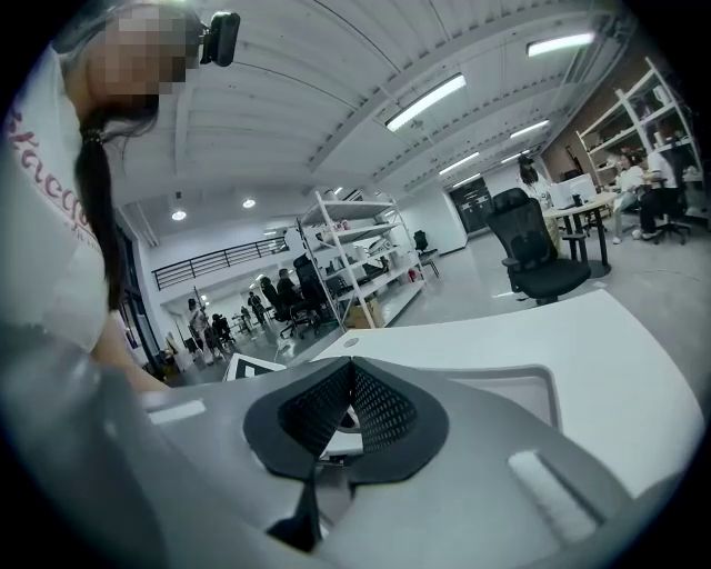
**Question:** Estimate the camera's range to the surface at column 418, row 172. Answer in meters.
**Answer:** The depth is 3.316 m.

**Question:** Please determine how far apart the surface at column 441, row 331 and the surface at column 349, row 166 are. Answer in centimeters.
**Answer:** About 278.6 cm.

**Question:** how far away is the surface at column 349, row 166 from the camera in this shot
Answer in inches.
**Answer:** Somewhere near 91.2 in.

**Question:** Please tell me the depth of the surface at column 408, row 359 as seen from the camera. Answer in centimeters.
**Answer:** Looks like 24.2 cm.

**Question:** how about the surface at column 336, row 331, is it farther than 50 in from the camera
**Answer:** Yes.

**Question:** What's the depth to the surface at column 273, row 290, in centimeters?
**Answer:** 216.3 cm from the camera.

